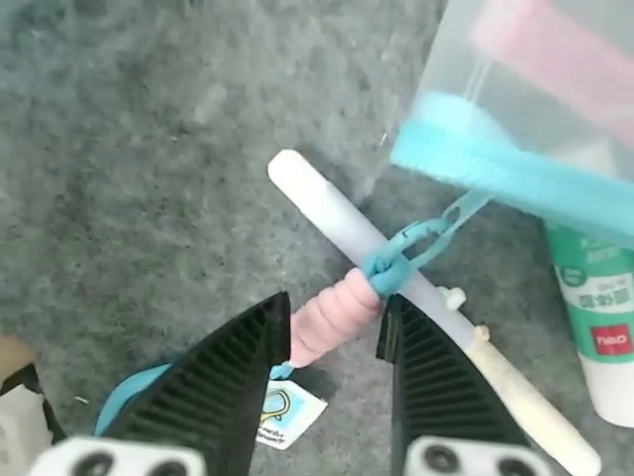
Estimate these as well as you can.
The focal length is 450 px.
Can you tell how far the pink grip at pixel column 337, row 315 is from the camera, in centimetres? 13.8 centimetres
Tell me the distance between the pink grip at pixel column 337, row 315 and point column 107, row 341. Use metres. 0.084 metres
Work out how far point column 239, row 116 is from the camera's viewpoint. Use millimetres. 135 millimetres
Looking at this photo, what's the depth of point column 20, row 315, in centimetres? 15.8 centimetres
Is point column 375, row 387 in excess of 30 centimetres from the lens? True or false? false
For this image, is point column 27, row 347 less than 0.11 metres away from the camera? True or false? false
